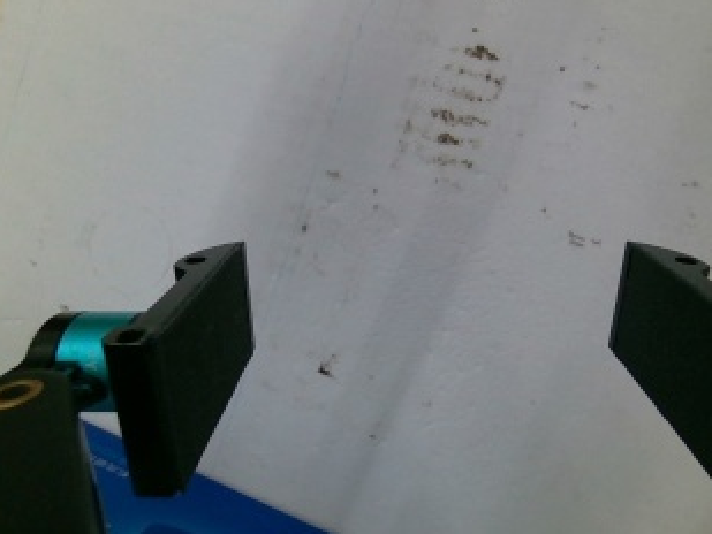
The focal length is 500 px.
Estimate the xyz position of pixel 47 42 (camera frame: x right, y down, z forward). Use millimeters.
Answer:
(-171, -125, 287)

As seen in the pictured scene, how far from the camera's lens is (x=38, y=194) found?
294mm

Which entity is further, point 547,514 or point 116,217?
point 116,217

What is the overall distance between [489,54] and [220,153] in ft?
0.484

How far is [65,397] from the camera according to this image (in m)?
0.067

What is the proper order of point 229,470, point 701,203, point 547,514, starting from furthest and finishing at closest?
point 229,470, point 547,514, point 701,203

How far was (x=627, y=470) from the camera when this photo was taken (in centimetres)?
24.0

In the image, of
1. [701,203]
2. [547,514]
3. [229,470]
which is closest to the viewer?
[701,203]

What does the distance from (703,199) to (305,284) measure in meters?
0.200

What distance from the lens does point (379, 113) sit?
0.830 ft

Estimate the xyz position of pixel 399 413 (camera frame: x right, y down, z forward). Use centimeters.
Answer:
(2.3, 7.6, 26.0)

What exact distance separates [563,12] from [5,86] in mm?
305

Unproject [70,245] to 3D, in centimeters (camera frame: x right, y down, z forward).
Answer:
(-16.0, -1.2, 29.1)

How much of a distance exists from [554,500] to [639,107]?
0.200 metres

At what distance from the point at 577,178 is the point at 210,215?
0.190 meters

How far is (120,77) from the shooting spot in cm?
27.9

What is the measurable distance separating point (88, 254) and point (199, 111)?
102 millimetres

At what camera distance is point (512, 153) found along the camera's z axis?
0.793 feet

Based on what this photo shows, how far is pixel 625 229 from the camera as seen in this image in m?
0.234

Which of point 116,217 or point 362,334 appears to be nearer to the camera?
point 362,334

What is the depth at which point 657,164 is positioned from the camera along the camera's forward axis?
22.9 cm

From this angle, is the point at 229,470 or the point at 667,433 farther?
the point at 229,470

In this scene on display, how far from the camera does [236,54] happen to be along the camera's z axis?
266 mm
